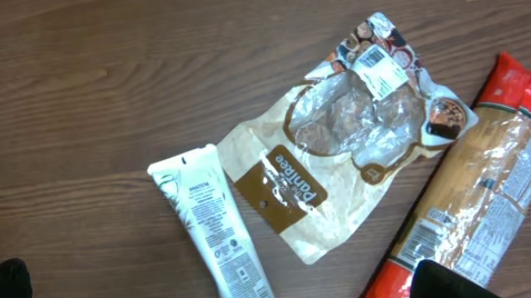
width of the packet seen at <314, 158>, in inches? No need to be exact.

5 in.

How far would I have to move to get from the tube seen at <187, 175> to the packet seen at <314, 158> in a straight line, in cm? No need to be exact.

13 cm.

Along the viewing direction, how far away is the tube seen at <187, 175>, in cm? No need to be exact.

36 cm.

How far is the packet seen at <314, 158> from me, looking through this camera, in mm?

351 mm.

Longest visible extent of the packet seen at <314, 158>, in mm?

218 mm.

